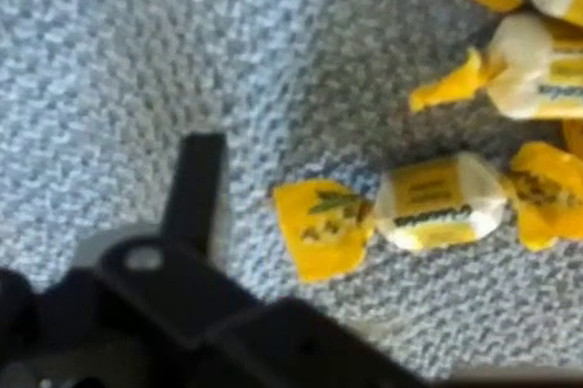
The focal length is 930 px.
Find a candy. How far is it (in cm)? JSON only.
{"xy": [559, 73], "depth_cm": 15.2}
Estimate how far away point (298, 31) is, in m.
0.165
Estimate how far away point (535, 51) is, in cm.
15.2
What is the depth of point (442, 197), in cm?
17.0
